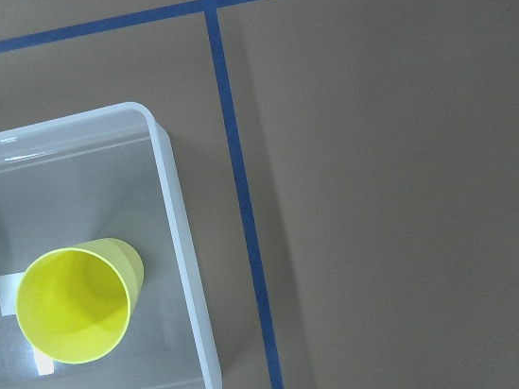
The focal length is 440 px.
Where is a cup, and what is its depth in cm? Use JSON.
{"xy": [76, 307], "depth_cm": 33.1}
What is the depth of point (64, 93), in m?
0.367
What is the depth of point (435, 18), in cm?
34.9
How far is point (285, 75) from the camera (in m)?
0.357
